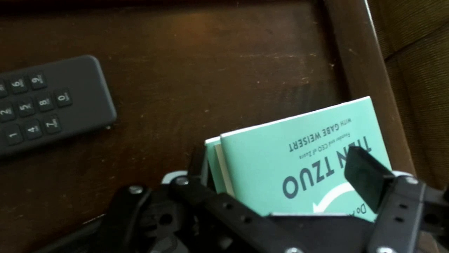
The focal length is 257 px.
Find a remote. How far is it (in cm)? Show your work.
Location: (84, 92)
Edges: (37, 65), (60, 139)
Span in pixels = √((60 − 37)² + (139 − 65)²) = 77 px
Real span ≈ 4.4 cm
Distance from the camera = focal length × real span ÷ span in pixels = 257 × 4.4 ÷ 77 = 14.7 cm
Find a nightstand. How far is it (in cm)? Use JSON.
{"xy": [210, 70], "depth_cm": 21.1}
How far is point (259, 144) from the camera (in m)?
0.162
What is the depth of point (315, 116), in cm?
18.9
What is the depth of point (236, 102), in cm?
21.6
